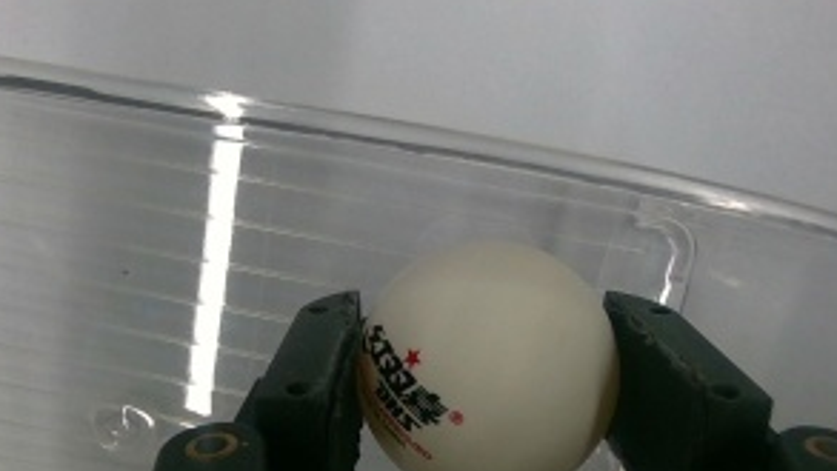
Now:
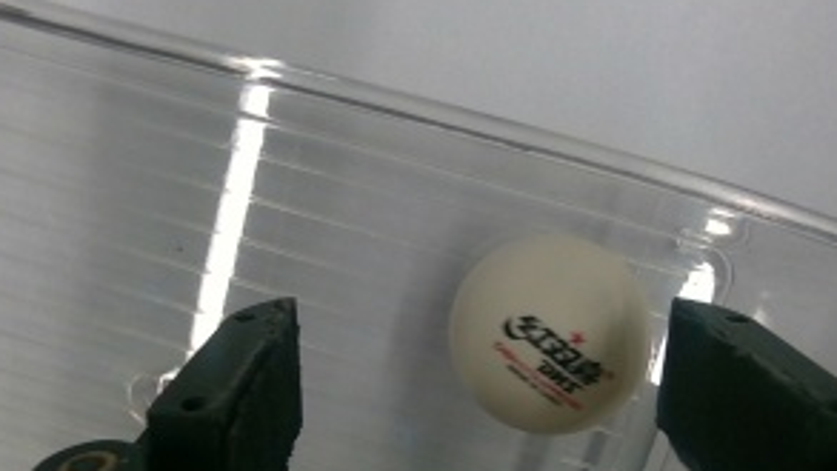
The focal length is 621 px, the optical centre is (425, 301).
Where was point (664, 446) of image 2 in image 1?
hidden
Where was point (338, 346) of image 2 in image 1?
hidden
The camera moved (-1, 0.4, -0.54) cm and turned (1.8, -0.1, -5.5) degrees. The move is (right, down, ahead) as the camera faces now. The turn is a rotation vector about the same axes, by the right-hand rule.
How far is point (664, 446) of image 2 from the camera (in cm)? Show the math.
Match in image 1: hidden, so can't triangulate
Depth by eye ≈ 15.5 cm
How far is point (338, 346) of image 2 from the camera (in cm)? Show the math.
Match in image 1: hidden, so can't triangulate
Depth by eye ≈ 15.6 cm
